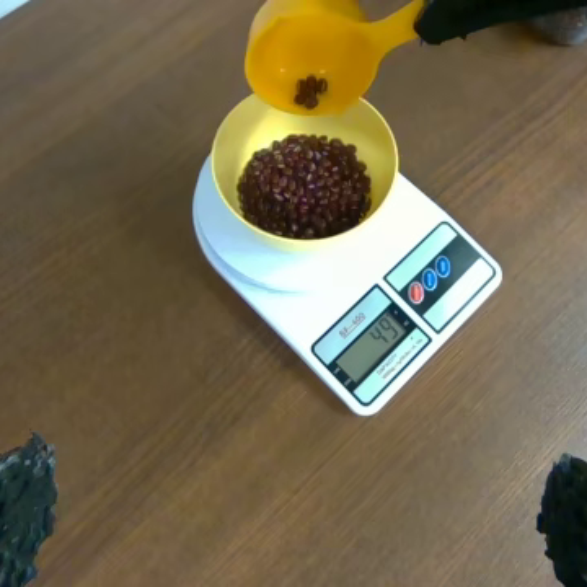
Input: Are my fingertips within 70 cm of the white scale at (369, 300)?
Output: Yes
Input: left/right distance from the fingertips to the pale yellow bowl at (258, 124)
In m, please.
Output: About 0.03 m to the left.
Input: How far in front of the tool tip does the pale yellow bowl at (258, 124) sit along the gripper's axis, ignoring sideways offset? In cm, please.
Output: 32 cm from the fingertips.
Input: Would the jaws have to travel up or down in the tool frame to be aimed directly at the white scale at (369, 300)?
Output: The gripper should go down.
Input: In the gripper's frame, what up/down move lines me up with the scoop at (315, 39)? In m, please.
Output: It's 0.07 m up.
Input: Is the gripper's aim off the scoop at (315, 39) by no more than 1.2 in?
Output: No
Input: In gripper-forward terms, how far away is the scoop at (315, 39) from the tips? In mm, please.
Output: The scoop at (315, 39) is 204 mm ahead.
